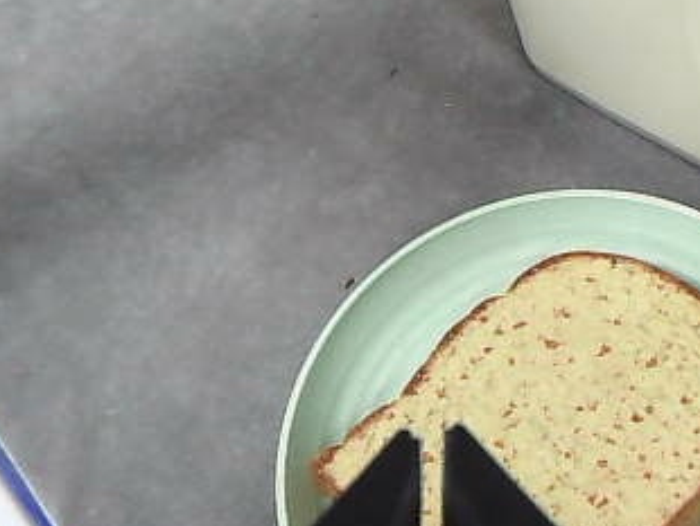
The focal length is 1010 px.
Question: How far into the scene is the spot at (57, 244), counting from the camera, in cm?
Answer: It's roughly 51.7 centimeters from the lens.

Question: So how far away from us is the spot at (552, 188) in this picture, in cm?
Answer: The depth is 43.2 centimeters.

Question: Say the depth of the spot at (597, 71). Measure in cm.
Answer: Somewhere near 40.4 centimeters.

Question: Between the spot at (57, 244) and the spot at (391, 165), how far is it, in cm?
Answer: Estimated: 17.4 centimeters.

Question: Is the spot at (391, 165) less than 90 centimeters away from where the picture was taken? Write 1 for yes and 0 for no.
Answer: 1

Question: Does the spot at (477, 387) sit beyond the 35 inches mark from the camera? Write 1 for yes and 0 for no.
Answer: 0

